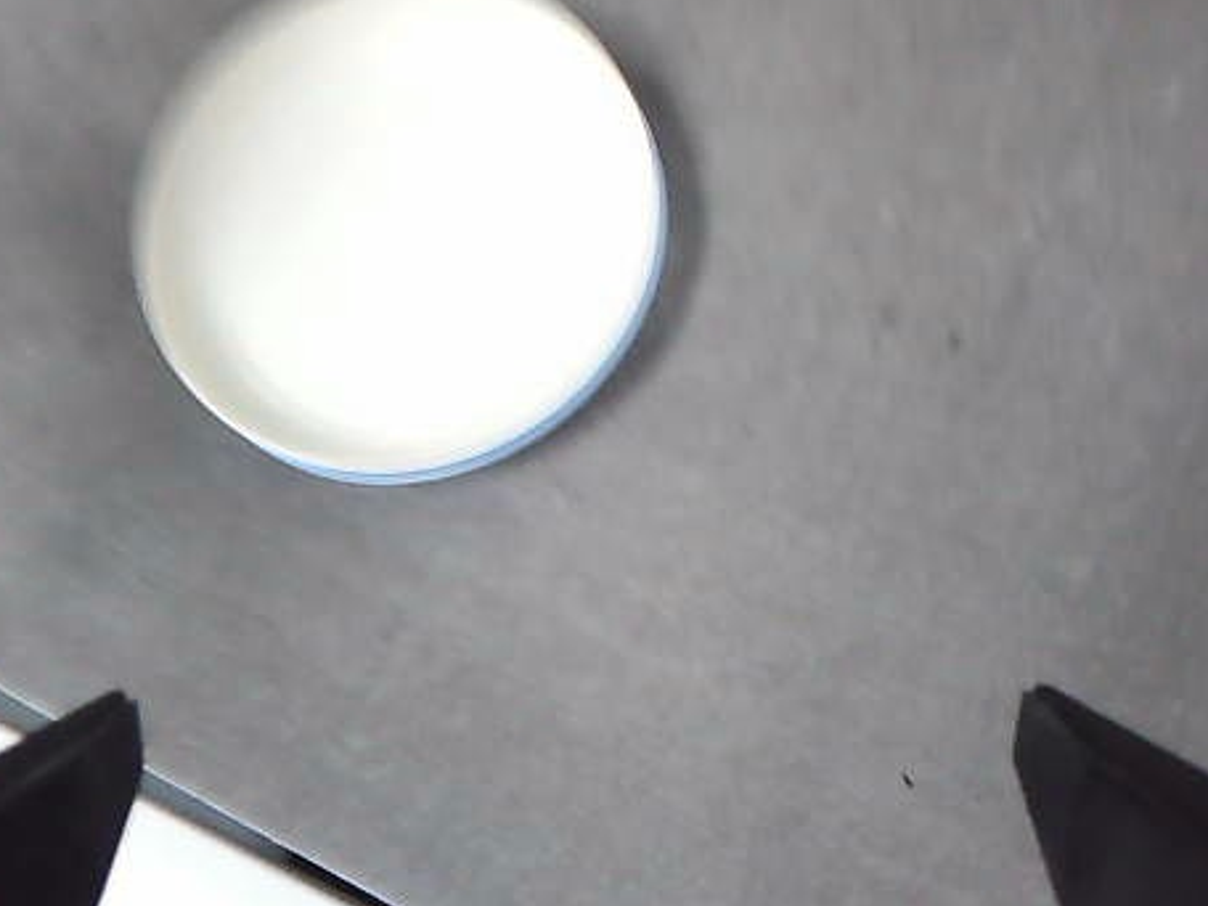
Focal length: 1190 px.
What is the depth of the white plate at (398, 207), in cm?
46.1
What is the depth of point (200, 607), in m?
0.46
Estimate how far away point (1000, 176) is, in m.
0.44
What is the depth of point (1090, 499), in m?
0.40
